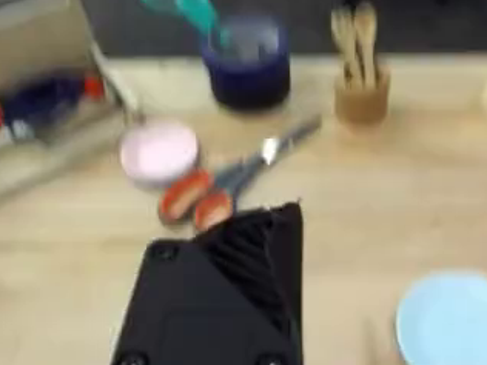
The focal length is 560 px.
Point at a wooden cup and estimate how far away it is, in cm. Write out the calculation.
Pixel: (359, 100)
Edge pixels: (335, 95), (387, 95)
Size in pixels = 387 - 335 = 52 px
True size ≈ 5.6 cm
Distance = focal length * true size / size in pixels = 560 * 5.6 / 52 = 60.3 cm
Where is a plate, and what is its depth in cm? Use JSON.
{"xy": [466, 328], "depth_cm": 46.7}
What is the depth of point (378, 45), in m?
2.159
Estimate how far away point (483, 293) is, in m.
0.487
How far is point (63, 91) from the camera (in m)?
0.600
